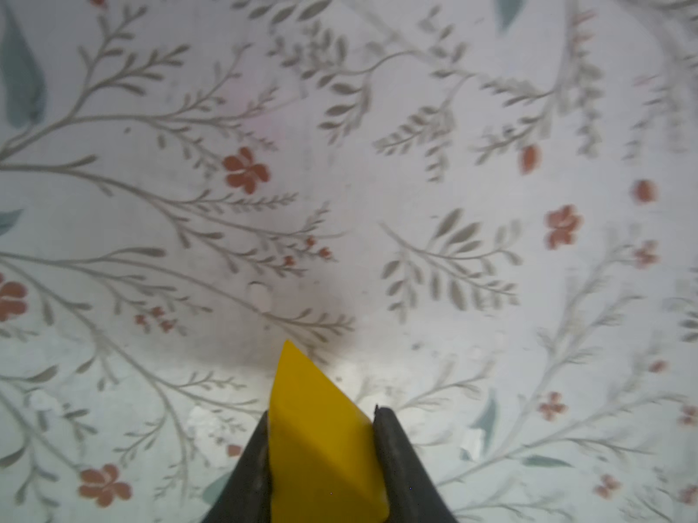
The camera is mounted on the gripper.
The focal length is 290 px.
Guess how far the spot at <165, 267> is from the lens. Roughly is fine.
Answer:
I'd say 0.10 m.
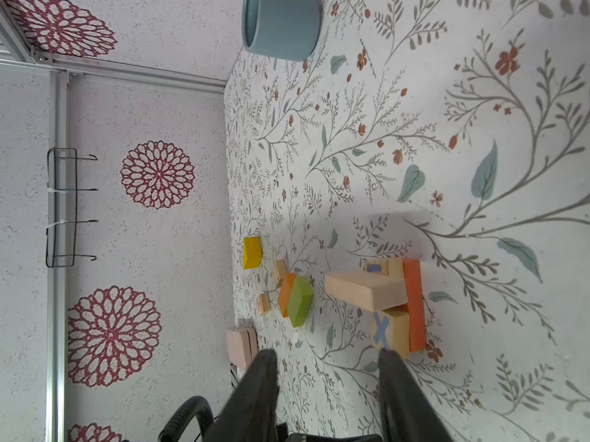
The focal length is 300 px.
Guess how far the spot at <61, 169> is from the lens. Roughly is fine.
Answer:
I'd say 0.74 m.
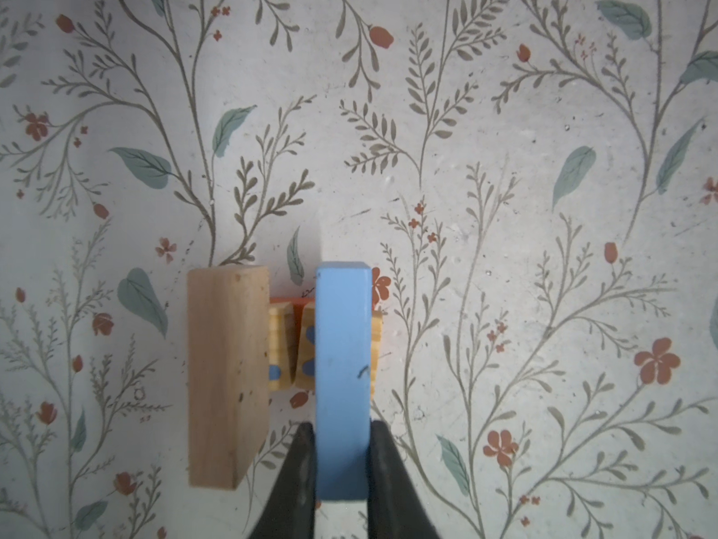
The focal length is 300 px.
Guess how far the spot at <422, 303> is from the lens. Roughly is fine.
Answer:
I'd say 0.14 m.
